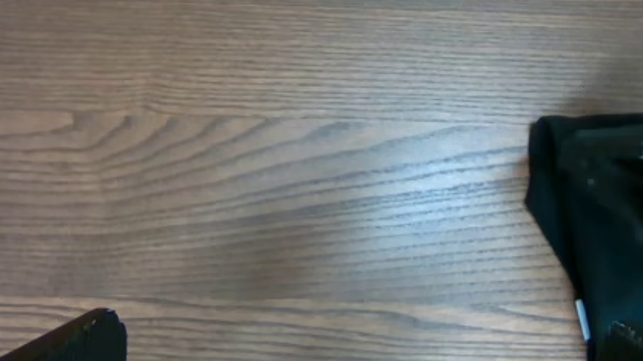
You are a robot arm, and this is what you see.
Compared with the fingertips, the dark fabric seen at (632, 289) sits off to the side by 172 mm to the right.
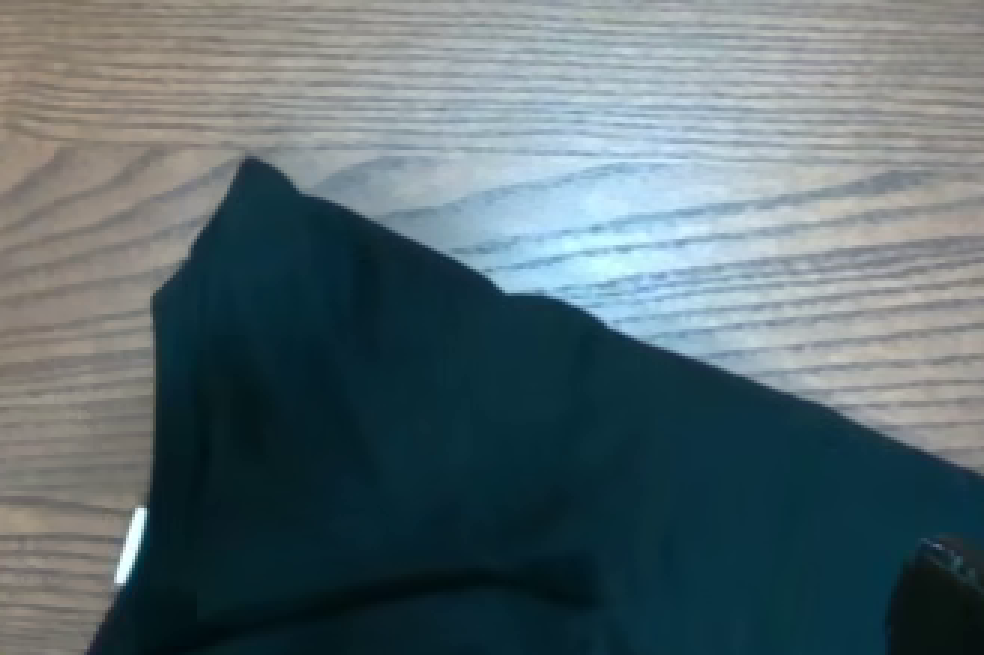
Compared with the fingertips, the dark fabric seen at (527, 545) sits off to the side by 30 mm to the right.
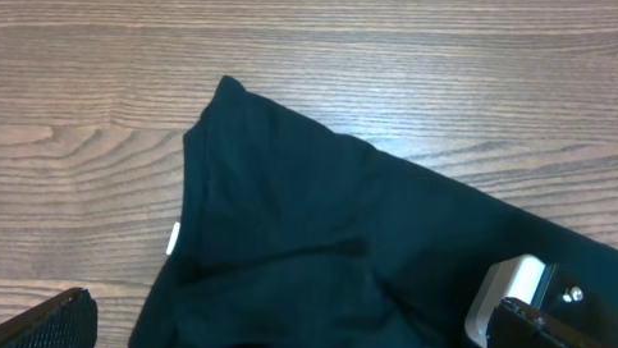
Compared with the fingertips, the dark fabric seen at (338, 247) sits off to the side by 34 mm to the right.
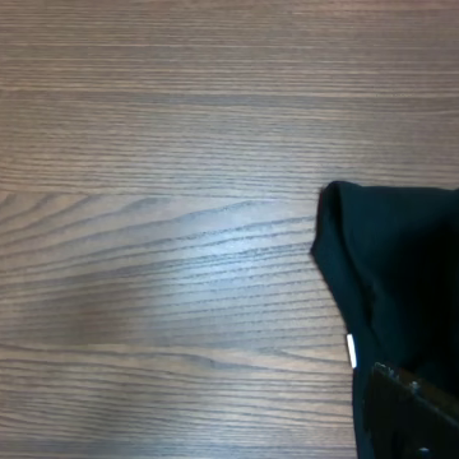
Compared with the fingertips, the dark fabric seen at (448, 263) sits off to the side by 221 mm to the right.
